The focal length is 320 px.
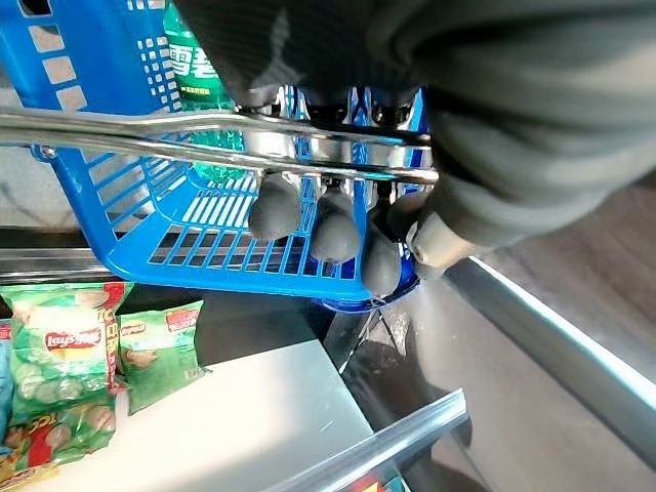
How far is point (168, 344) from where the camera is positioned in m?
0.588

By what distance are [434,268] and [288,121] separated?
0.067m

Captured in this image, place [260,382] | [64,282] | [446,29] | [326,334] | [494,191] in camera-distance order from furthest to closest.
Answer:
[326,334], [260,382], [64,282], [494,191], [446,29]

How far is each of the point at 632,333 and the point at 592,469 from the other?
9.48 inches

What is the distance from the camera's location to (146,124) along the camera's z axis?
0.323ft

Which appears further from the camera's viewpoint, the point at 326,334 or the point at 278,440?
the point at 326,334

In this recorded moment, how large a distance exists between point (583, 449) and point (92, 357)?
0.813m

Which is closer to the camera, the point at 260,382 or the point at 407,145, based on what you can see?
the point at 407,145

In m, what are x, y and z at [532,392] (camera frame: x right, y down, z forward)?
(0.374, 0.248, 0.605)

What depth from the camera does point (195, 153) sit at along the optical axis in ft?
0.352

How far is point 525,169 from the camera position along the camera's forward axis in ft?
0.192

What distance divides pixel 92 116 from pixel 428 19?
0.345 feet

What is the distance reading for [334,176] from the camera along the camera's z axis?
0.395 feet

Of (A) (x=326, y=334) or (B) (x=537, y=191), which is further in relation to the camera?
(A) (x=326, y=334)

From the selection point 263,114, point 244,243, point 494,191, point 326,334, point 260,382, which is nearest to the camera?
point 494,191

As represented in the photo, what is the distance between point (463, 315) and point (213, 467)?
59.4 cm

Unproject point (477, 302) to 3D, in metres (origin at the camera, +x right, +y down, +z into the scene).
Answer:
(0.314, 0.092, 0.708)

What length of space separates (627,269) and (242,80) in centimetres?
64.4

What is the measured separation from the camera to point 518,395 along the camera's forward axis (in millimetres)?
628

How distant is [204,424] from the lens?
24.56 inches

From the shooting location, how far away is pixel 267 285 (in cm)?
28.1

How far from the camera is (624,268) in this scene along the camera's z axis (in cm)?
50.6

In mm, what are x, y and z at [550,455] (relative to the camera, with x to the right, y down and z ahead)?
(392, 354, 576)
